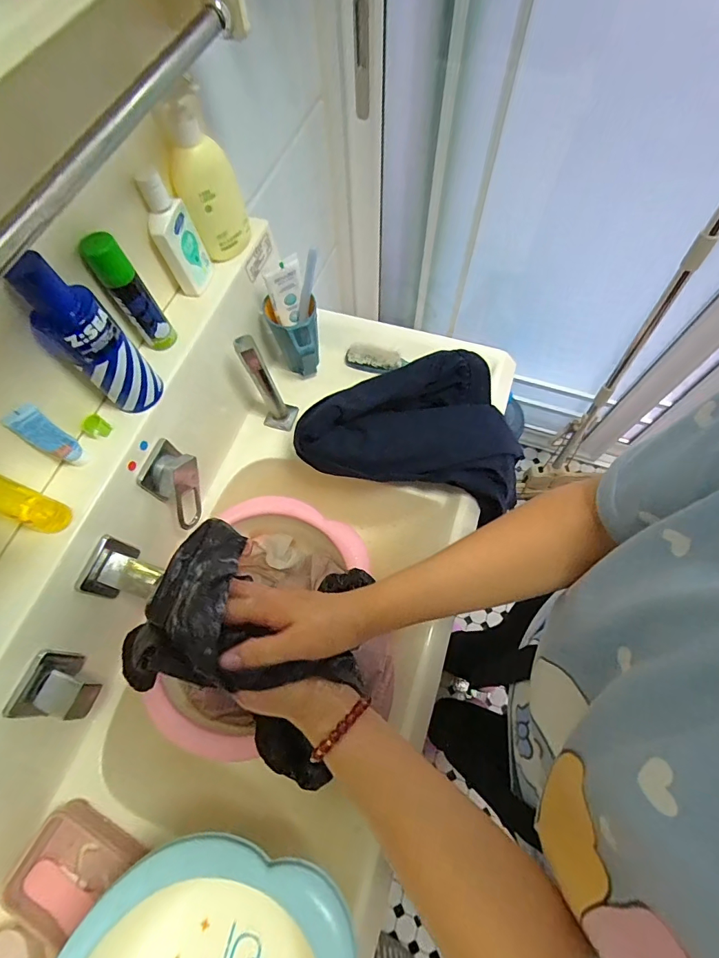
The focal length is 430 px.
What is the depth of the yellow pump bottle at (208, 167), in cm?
48.7
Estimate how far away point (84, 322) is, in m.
0.379
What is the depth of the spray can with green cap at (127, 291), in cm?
44.5
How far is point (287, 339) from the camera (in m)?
0.594
